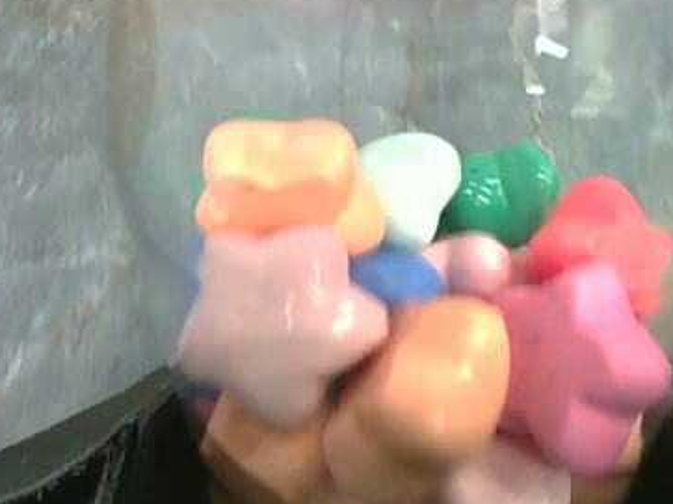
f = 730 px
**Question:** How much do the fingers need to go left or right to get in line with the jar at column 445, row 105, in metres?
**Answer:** right: 0.005

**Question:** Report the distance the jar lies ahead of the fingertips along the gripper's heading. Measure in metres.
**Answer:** 0.085

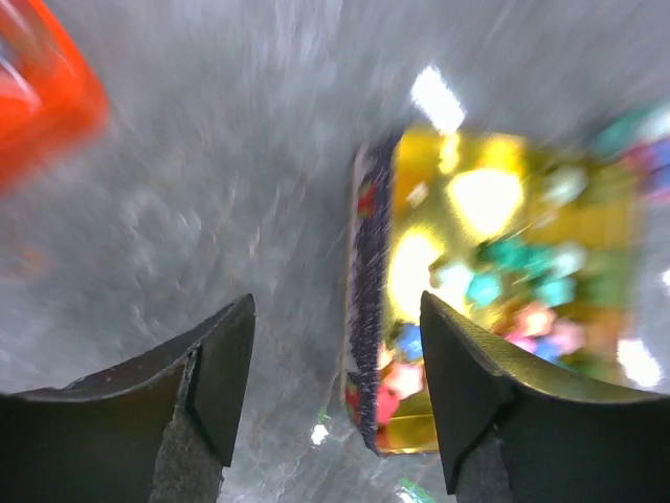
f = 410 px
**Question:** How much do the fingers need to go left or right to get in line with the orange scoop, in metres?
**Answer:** left: 0.133

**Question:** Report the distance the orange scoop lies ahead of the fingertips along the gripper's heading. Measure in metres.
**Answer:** 0.096

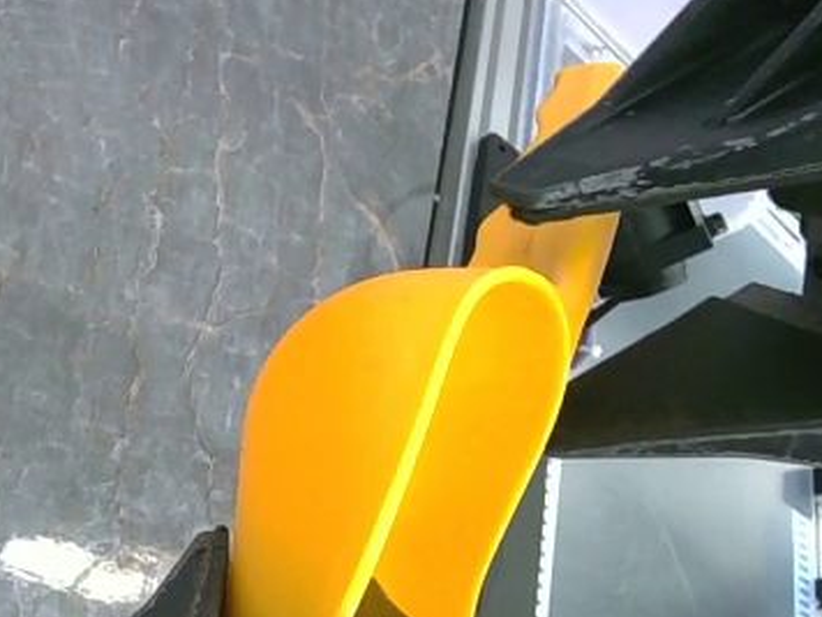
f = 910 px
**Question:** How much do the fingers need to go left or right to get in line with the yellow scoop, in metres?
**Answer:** right: 0.017

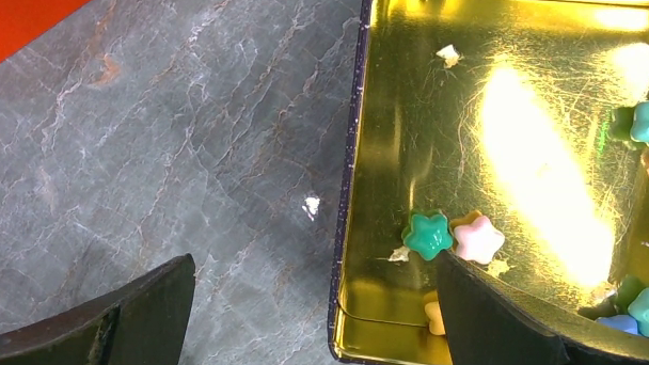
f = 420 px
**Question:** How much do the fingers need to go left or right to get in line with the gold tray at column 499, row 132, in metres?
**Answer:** right: 0.091

